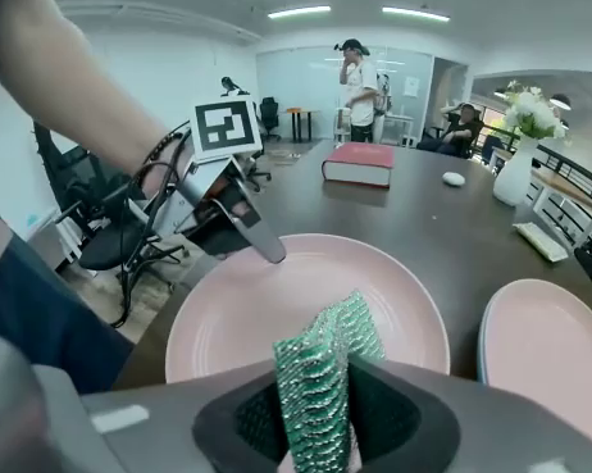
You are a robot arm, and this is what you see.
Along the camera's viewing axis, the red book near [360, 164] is 43.0 cm out.
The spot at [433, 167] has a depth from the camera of 56.9 cm.
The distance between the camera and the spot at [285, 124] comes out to 462.7 cm.
